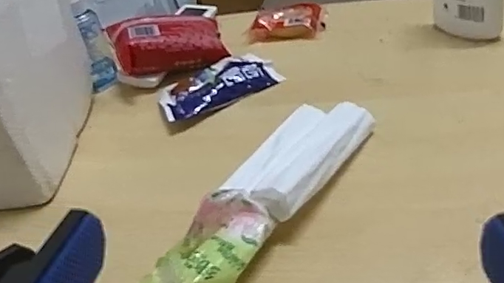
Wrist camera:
which way must the red pack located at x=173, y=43 travel sideways to end up centred in the photo?
right
Answer right or left: where is the small orange packet located at x=304, y=19 relative to the red pack in the photo?
right
Could you work out how the blue packet located at x=230, y=79 must move to reach the small orange packet located at x=304, y=19, in terms of the camera's left/right, up/down and forward/back? No need to be exact.
right by 69 millimeters, up by 67 millimeters and forward by 91 millimeters
